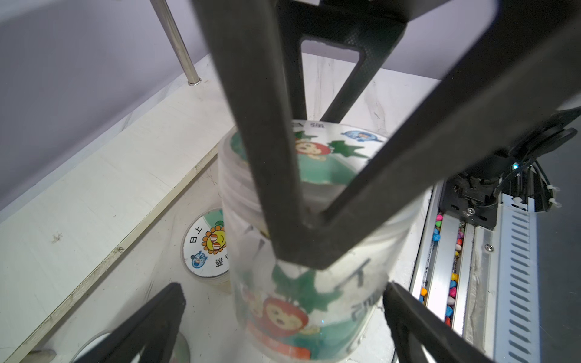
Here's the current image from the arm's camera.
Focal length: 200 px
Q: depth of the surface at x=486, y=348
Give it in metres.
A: The surface at x=486, y=348 sits about 0.233 m away.
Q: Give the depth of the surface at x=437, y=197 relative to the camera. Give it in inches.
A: 13.2 in from the camera.
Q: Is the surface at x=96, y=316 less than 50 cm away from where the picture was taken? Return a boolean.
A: true
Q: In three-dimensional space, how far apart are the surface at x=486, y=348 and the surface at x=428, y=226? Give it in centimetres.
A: Straight line: 14.0 cm.
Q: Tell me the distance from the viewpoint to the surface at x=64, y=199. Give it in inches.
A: The depth is 12.7 in.
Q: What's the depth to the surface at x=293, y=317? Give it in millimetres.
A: I'd estimate 78 mm.
